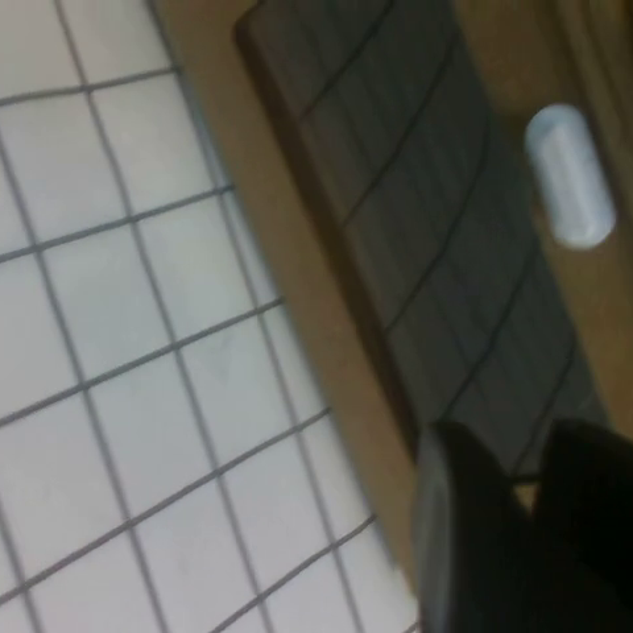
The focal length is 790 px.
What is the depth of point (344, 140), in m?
0.27
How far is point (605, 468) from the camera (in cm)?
9.7
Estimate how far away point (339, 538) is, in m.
0.33
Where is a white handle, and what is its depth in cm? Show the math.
Position in the image: (570, 177)
Opposite edges: (546, 107), (592, 247)
Size in the image = √((592 - 546)² + (247 - 107)²) = 147 px
Real size ≈ 4.0 cm
Depth = focal length × real size / size in the image = 790 × 4.0 / 147 = 21.5 cm
